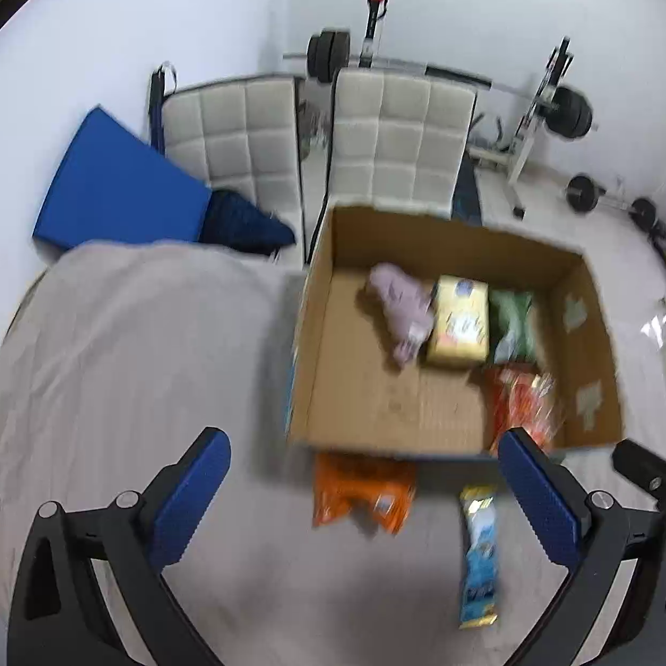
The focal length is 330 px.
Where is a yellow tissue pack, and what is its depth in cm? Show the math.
Pixel: (460, 320)
Endpoints: (454, 368), (467, 279)
Size in the image = √((467 − 454)² + (368 − 279)²) = 90 px
Real size ≈ 10.8 cm
Depth = focal length × real size ÷ size in the image = 330 × 10.8 ÷ 90 = 39.6 cm
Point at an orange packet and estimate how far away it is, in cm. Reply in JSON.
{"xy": [360, 492], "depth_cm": 27.8}
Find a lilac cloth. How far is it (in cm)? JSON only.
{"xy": [403, 307], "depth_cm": 36.5}
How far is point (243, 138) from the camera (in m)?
0.708
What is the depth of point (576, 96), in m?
1.048
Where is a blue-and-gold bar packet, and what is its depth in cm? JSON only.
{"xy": [480, 554], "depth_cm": 27.4}
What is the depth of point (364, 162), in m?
0.869
